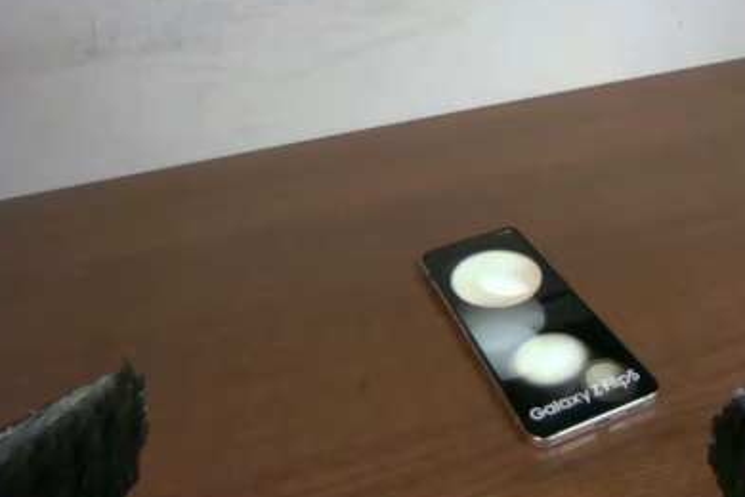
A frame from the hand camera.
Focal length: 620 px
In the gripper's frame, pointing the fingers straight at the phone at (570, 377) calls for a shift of 2.6 in to the right and 5.8 in down.
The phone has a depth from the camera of 12.3 in.
